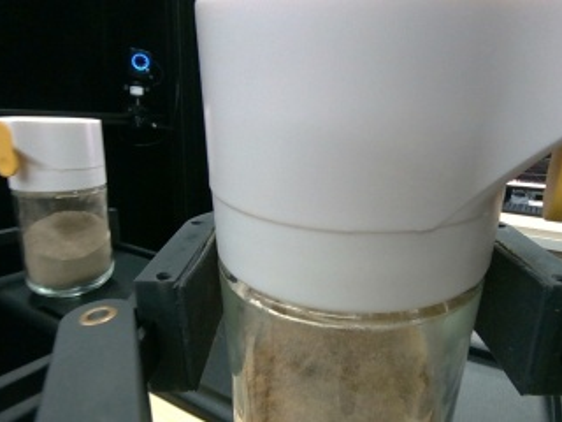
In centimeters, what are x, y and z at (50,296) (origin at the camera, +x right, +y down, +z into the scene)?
(-15.0, 5.6, 25.9)

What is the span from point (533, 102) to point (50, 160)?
24.8cm

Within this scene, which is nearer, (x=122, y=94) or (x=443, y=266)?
(x=443, y=266)

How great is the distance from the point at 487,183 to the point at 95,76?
4.534 ft

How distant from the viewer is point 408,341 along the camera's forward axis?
2.47 inches

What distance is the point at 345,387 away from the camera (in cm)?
6.6

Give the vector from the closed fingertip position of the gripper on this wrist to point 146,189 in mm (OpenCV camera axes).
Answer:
(-491, -85, 1283)

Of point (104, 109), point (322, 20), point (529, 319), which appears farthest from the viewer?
point (104, 109)

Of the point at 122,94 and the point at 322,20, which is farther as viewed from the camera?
the point at 122,94

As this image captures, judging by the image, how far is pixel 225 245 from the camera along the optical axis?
0.232 feet

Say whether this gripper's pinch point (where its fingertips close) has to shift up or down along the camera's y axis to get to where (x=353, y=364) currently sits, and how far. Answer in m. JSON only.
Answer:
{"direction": "down", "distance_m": 0.019}

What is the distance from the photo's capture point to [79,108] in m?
1.201

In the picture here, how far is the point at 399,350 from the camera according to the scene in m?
0.063

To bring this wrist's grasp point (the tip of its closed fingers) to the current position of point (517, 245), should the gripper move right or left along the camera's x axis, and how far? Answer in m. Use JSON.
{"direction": "right", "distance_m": 0.035}

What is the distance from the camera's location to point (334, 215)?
5.5 cm

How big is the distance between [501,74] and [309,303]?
4.2 centimetres

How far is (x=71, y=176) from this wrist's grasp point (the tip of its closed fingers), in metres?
0.194

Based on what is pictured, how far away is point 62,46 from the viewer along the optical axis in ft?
3.688

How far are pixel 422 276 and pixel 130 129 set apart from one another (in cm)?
138.8

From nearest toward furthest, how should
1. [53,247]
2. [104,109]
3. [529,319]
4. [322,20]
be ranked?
[322,20] → [529,319] → [53,247] → [104,109]

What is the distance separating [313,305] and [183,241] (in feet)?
0.125

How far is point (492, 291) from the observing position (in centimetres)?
8.2

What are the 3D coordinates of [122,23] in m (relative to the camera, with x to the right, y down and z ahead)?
(-0.486, -0.575, 1.204)

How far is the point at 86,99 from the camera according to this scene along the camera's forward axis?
3.984 ft

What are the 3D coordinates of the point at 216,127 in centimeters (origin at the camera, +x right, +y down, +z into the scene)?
(-1.0, -1.3, 6.1)

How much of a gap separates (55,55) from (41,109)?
0.161 meters
